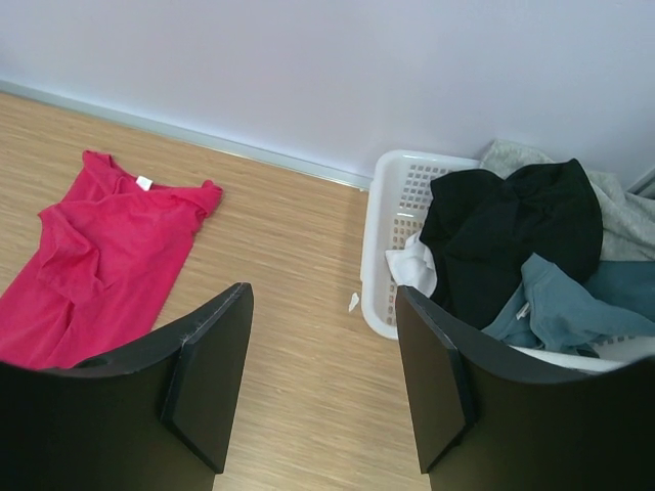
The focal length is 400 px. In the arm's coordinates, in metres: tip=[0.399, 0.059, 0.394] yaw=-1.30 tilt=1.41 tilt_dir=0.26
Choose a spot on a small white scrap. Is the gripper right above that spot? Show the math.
Small white scrap: at (353, 301)
Going straight down, the gripper lands at: (303, 423)
Gap right in the image: about 0.064 m
Gap up in the image: about 0.156 m
Image right, in the arm's axes = (cos(yaw), sin(yaw)) = (cos(-1.30), sin(-1.30)) = (0.267, -0.964)
Image up, in the arm's axes = (-sin(yaw), cos(yaw)) = (0.964, 0.267)
Move = gap right * image right + gap up * image up = 0.064 * (0.267, -0.964) + 0.156 * (0.964, 0.267) = (0.167, -0.020) m
Goal = tip + move = (0.399, 0.059) + (0.167, -0.020) = (0.566, 0.039) m
Length of the move = sqrt(0.167^2 + (-0.020)^2) = 0.168 m
Lined up (within 0.02 m)? 0.168 >= 0.02, so no
